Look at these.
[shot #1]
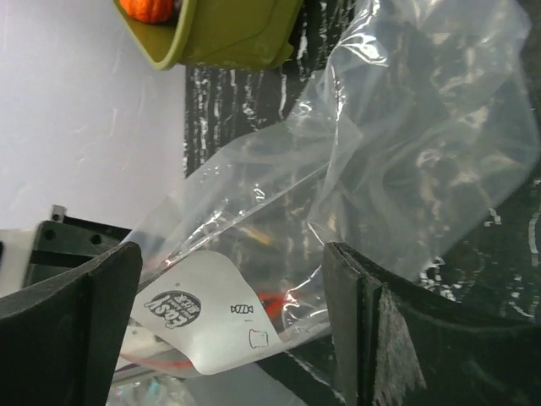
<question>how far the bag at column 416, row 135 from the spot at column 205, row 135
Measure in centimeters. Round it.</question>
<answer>45 centimeters</answer>
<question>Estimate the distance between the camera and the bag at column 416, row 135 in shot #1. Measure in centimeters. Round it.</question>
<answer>35 centimeters</answer>
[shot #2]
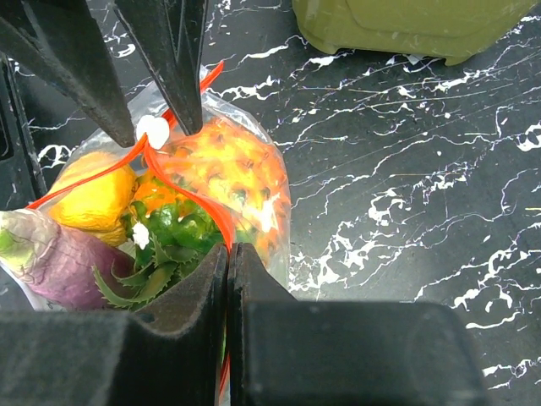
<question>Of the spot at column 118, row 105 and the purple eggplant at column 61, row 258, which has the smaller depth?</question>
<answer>The purple eggplant at column 61, row 258</answer>
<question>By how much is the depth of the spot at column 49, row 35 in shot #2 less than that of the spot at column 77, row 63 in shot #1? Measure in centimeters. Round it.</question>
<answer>55 centimeters</answer>
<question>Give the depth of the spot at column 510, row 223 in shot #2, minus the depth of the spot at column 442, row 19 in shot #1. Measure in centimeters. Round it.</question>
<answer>7 centimeters</answer>
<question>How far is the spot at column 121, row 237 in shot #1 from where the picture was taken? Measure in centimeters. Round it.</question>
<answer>28 centimeters</answer>
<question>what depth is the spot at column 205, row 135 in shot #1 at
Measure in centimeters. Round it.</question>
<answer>71 centimeters</answer>
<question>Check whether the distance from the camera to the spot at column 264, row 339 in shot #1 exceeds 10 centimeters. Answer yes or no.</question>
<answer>Yes</answer>
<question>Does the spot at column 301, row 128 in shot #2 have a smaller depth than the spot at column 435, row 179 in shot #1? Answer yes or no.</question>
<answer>No</answer>
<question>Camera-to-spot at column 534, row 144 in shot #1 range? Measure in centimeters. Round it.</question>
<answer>28 centimeters</answer>
